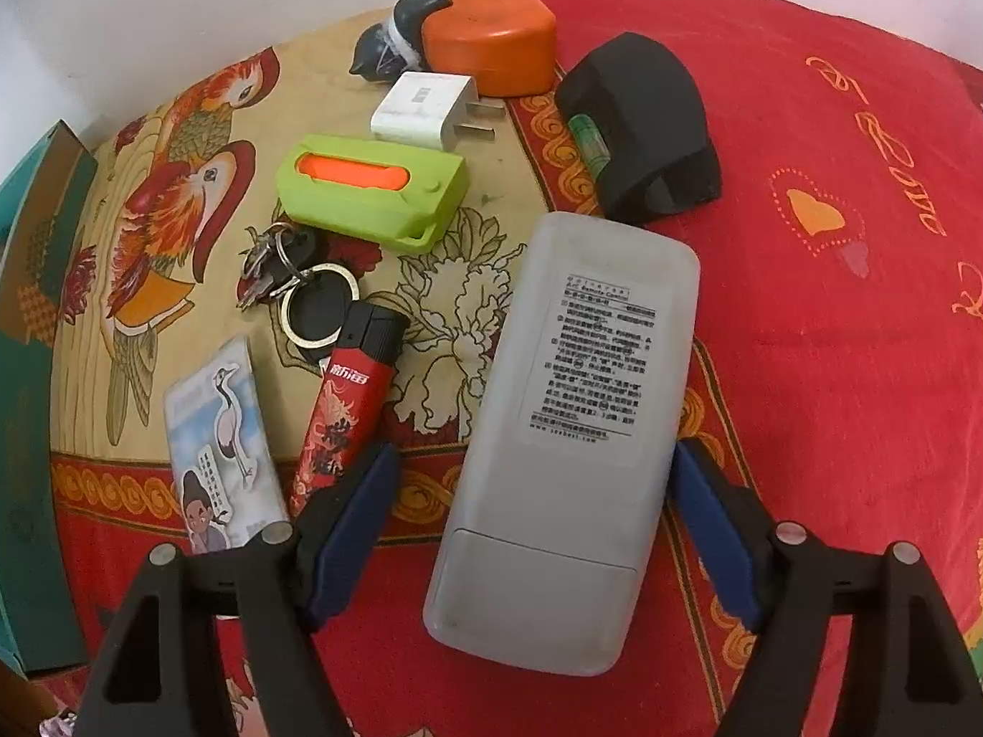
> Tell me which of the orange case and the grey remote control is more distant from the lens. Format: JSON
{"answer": "orange case"}
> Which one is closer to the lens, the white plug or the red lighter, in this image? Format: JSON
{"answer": "red lighter"}
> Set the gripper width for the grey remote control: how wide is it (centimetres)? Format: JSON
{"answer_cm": 5.0}
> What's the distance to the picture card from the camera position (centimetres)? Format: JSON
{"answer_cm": 11.0}
